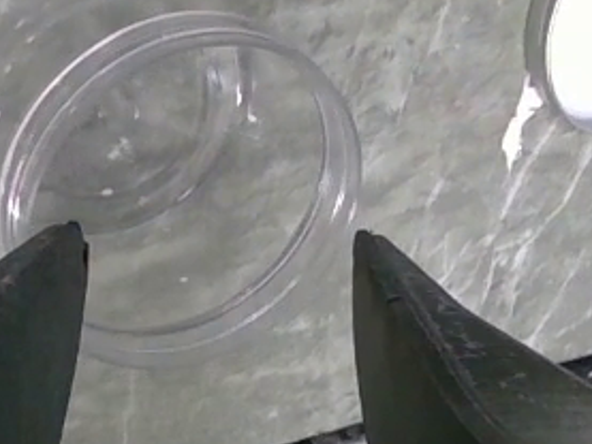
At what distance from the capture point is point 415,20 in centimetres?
28.4

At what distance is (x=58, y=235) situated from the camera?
0.135m

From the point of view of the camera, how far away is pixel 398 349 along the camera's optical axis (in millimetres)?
100

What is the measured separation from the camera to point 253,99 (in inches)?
10.62

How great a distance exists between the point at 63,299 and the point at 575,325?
315 mm

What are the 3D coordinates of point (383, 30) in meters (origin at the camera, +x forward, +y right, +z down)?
(0.280, 0.027, -0.059)

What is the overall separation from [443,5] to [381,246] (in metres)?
0.172

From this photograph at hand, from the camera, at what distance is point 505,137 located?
12.91 inches

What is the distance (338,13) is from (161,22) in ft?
0.183

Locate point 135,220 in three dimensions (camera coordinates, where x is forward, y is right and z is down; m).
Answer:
(0.271, -0.047, -0.001)

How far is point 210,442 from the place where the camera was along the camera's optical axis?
33.1 cm

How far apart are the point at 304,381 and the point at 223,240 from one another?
0.247ft

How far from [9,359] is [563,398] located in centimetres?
5.8

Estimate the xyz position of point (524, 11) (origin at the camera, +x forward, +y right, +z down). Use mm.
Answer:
(304, 75, -70)

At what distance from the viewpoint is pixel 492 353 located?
0.312 feet

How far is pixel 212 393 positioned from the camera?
320 millimetres

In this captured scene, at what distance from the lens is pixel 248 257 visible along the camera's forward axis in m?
0.299

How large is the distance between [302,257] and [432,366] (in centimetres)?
21.7
